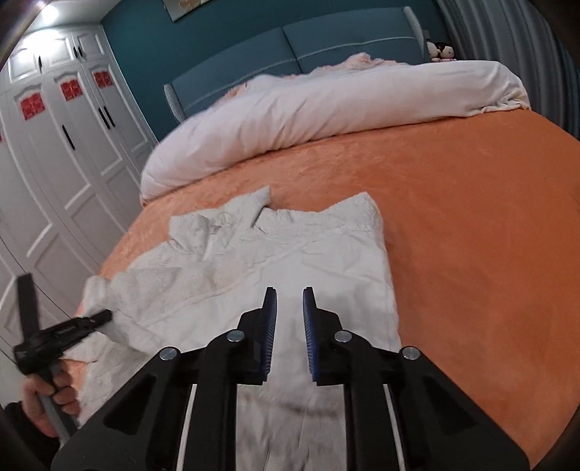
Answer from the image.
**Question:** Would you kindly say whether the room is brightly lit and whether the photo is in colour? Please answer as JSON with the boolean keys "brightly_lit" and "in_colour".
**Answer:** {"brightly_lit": true, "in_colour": true}

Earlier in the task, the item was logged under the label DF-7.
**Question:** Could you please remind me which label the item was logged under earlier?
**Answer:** DF-7

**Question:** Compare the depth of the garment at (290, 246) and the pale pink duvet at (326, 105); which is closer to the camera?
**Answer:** garment

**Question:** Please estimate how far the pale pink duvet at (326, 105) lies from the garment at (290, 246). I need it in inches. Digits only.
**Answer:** 18.6

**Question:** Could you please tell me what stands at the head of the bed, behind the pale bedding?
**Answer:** A blue headboard

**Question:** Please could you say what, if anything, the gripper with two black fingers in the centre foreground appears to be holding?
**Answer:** It does not appear to be holding anything, as its two fingers are apart with nothing visibly clamped between them.

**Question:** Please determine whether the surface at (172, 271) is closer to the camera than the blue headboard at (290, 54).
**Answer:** yes

